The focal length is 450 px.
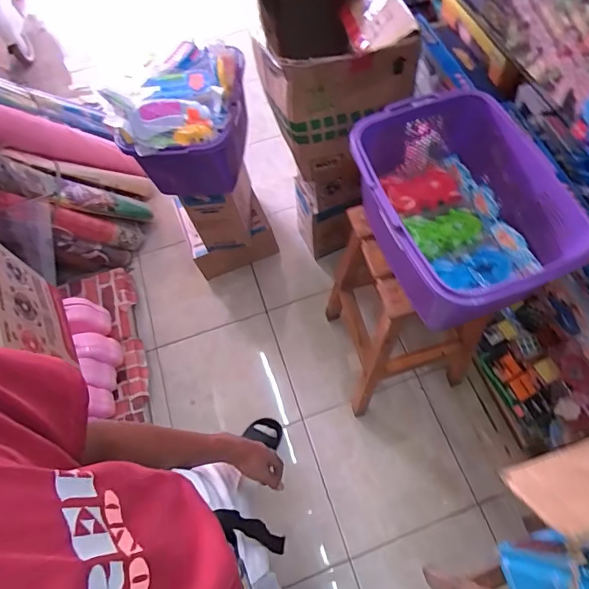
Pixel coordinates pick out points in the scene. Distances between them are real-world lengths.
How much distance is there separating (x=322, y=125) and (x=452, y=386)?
905mm

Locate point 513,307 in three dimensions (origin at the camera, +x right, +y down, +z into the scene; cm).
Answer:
(62.1, 3.7, 124.2)

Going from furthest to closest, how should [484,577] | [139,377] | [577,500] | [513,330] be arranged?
[139,377] → [513,330] → [484,577] → [577,500]

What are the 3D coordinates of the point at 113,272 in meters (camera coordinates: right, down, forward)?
(-0.627, -0.079, 1.598)

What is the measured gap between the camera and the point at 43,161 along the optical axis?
4.665 feet

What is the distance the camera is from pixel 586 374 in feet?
3.610

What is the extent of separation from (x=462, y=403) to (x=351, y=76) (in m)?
1.042

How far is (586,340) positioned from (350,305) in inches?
22.83

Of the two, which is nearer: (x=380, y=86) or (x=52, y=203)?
(x=380, y=86)

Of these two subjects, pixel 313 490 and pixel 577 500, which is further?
pixel 313 490

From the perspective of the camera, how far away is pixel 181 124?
3.375 ft

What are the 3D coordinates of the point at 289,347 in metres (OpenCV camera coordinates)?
(-0.016, 0.176, 1.537)

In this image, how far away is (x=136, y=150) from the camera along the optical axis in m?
1.057

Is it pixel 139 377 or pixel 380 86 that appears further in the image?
pixel 139 377

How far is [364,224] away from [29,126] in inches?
43.18

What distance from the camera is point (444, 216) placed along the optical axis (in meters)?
0.838

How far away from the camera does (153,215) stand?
1.695m

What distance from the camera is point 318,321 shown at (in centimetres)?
155.5

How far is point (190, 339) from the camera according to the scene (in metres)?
1.554

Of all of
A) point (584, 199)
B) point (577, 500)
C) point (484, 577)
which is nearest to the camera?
point (577, 500)

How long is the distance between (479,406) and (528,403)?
0.784ft

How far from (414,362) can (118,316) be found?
986 mm

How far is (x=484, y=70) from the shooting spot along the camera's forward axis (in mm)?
1044
